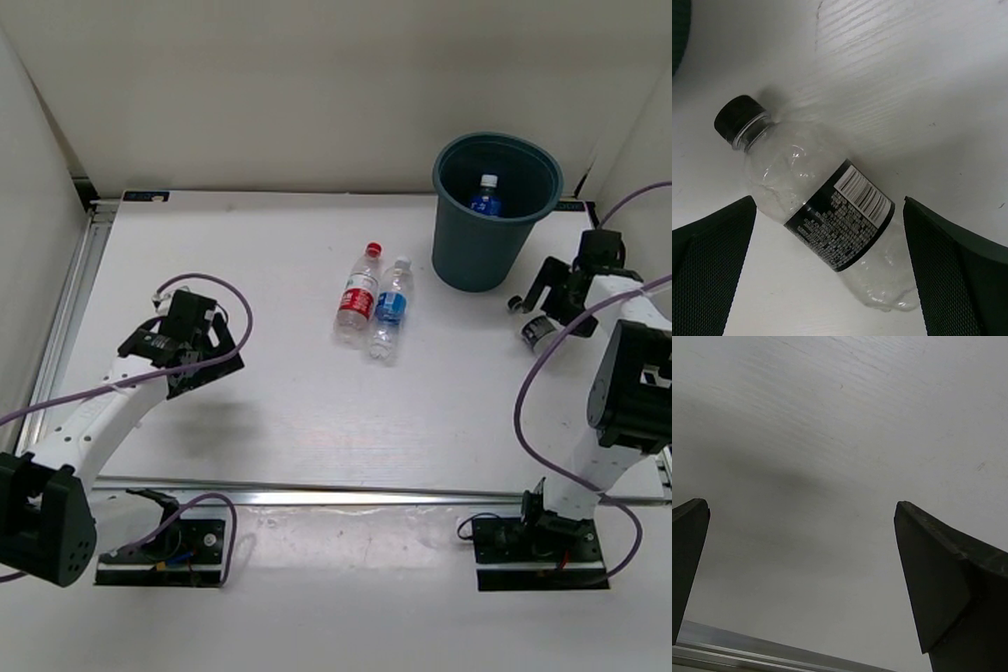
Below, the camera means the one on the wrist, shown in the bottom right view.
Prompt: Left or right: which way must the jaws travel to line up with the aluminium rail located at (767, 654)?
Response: Left, I think.

